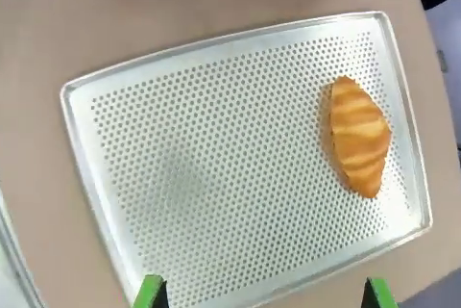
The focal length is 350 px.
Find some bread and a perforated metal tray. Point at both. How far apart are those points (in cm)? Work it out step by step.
Bread: at (361, 130), depth ≈ 36.8 cm
Perforated metal tray: at (216, 192), depth ≈ 38.1 cm
Gap across the image ≈ 17.3 cm
Depth gap = 38.1 - 36.8 = 1.3 cm
Distance = √(gap across the image² + depth gap²) = √(17.3² + 1.3²) = 17.3 cm
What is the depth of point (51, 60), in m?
0.315
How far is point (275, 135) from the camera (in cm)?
39.2
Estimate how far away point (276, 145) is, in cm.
39.4
